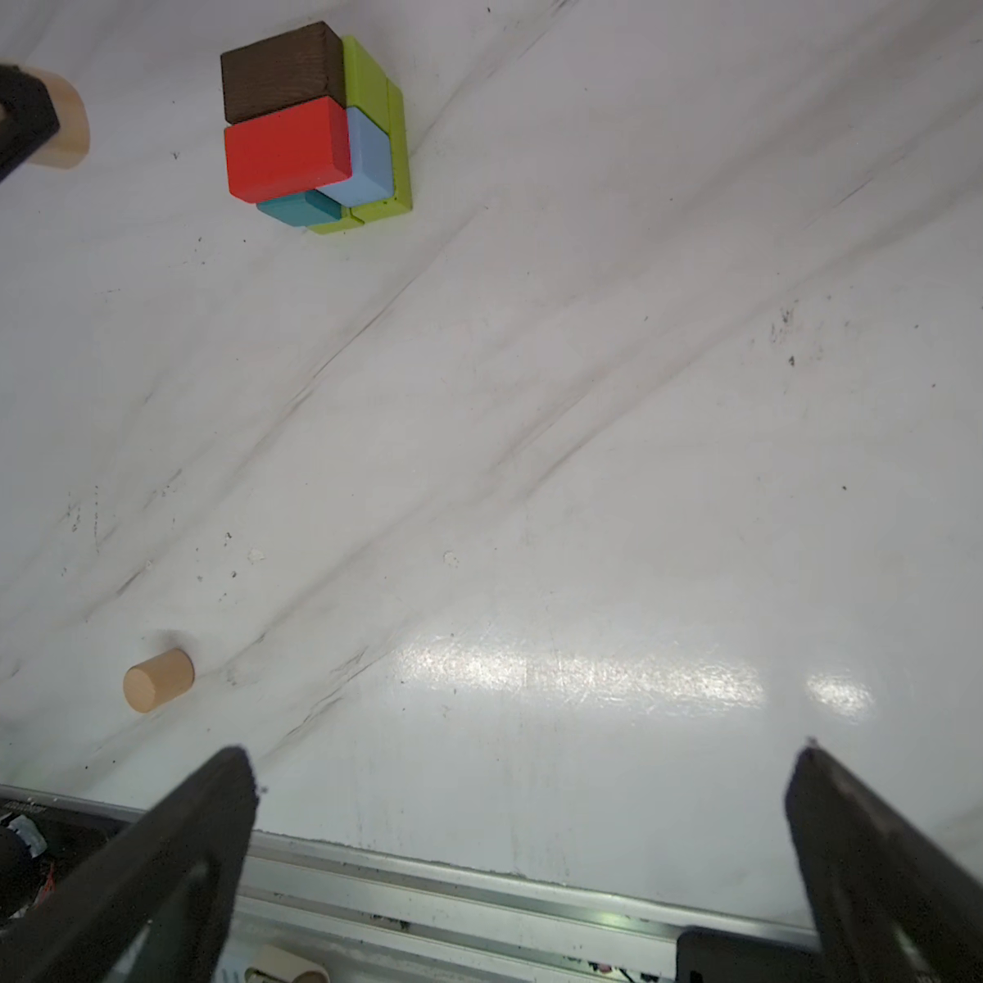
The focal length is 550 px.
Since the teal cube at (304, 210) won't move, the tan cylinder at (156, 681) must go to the right in the image to meet it.
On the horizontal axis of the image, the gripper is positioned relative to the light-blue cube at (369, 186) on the right.
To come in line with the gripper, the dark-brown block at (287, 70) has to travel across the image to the right.
